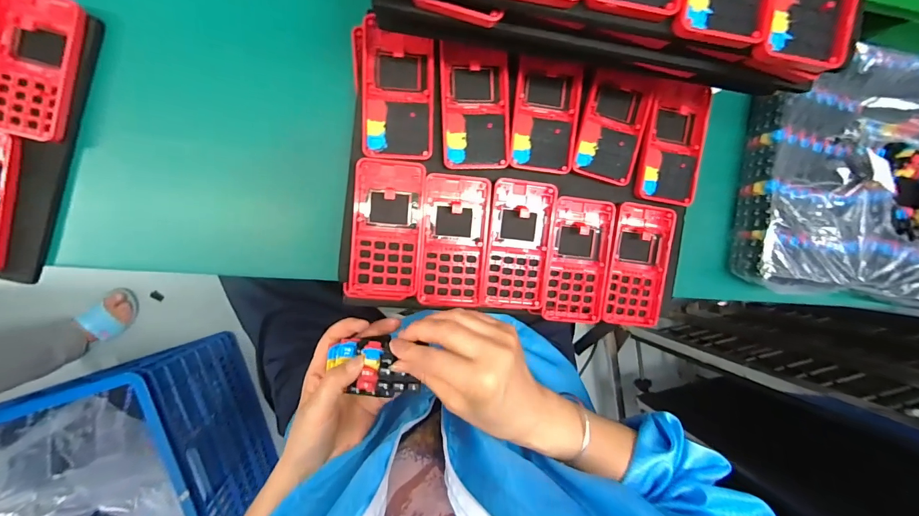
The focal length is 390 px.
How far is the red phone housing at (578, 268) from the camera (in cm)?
38.2
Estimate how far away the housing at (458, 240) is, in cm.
36.8
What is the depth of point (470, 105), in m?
0.35
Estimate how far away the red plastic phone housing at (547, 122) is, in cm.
36.6
